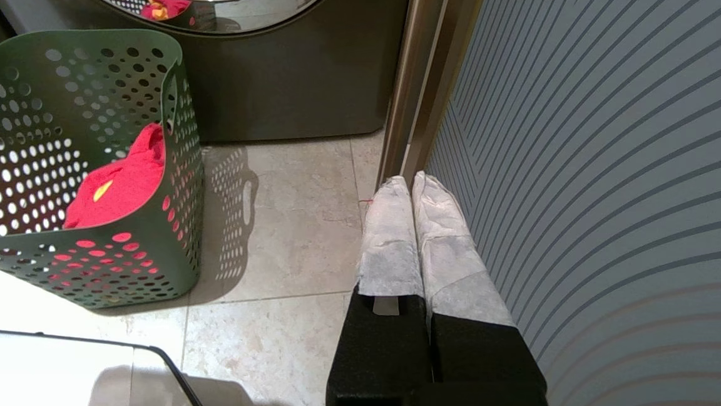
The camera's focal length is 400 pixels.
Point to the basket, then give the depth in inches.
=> (69, 103), 30 inches
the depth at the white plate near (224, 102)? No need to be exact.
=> No white plate in view.
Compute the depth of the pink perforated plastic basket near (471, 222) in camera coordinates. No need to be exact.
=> Not in the image.
